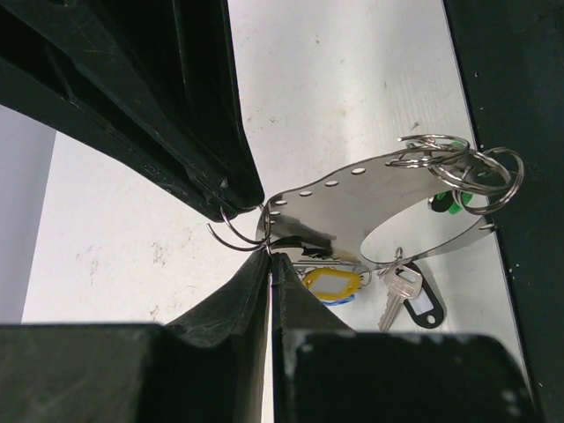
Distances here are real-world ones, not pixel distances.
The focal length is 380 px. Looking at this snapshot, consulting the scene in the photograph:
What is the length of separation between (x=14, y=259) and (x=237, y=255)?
530 millimetres

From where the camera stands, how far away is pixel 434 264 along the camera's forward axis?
0.862 ft

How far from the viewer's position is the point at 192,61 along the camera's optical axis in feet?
0.390

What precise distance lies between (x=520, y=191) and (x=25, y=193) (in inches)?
31.25

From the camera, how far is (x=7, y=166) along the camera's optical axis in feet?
2.295

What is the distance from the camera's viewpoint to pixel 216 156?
0.381ft

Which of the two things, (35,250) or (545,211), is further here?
(35,250)

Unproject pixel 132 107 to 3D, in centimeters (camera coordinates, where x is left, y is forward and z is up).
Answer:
(4.0, 10.3, 2.8)

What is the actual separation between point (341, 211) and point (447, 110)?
19.0 centimetres

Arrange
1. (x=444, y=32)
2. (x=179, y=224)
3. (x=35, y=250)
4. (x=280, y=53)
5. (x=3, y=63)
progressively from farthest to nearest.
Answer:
(x=35, y=250) > (x=179, y=224) > (x=280, y=53) > (x=444, y=32) > (x=3, y=63)

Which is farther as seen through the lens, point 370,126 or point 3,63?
point 370,126

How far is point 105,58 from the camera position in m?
0.094

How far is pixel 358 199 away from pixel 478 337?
10.7cm

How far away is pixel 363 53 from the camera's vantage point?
1.136 ft

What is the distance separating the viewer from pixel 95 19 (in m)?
0.087

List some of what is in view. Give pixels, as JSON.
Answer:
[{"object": "keyring", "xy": [354, 190]}]

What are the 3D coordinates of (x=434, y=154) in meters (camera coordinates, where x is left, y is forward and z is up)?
(-0.048, 0.121, 0.018)

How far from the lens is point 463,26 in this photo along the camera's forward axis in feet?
0.968
